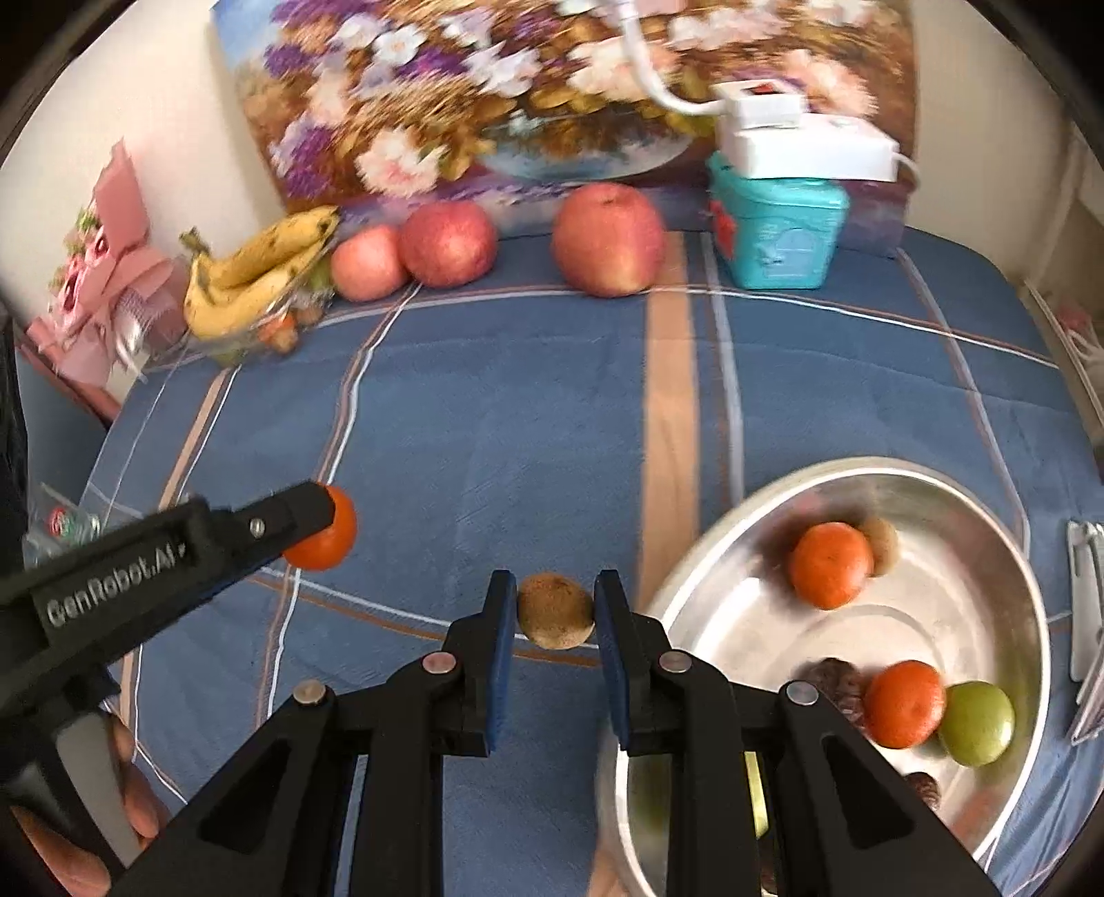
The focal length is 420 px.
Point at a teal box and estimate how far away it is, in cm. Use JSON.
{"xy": [777, 232], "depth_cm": 20.1}
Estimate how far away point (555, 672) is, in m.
0.168
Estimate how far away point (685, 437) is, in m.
0.199
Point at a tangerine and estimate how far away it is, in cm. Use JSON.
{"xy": [328, 536], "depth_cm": 10.6}
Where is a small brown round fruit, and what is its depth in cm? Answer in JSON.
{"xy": [556, 611], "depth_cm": 11.9}
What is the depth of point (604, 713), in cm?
15.6
